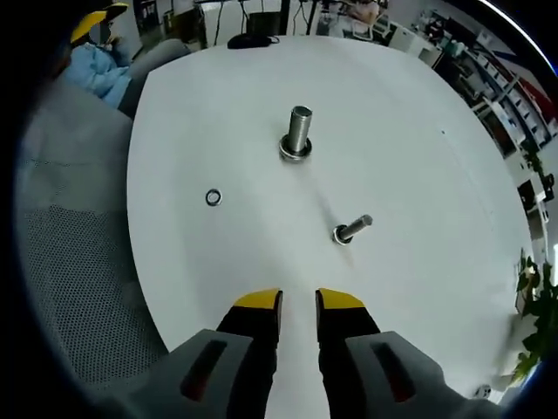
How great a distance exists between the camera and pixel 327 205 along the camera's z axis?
0.633 feet

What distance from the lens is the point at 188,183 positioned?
18.3 centimetres

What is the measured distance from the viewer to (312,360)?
13.5 cm

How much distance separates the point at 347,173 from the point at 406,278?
0.14 metres

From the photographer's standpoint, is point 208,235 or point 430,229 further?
point 430,229

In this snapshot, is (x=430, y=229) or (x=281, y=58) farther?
(x=281, y=58)

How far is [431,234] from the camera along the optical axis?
197mm

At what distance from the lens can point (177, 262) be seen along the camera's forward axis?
0.15 meters

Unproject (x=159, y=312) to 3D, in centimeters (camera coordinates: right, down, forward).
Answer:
(-14.2, 10.9, 13.0)

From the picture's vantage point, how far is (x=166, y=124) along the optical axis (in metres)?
0.21

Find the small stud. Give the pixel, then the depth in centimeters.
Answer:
[351, 231], 14.8 centimeters

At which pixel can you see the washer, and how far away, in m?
(214, 197), 0.181 m

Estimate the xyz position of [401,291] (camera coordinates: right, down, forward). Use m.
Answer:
(0.122, 0.095, 0.168)

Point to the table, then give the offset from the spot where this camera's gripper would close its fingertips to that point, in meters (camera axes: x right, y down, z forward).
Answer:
(410, 131), offset (0.199, -0.195, 0.137)

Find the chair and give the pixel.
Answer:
(74, 262)

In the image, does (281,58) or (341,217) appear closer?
(341,217)

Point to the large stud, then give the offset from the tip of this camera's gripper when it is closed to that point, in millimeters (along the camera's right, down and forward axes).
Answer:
(298,133), offset (-7, -128, 40)

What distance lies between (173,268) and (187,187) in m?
0.09

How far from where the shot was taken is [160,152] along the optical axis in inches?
7.62

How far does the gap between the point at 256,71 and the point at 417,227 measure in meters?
0.37

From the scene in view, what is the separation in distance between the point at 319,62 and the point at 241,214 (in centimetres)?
37.5

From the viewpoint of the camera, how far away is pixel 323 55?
335 millimetres
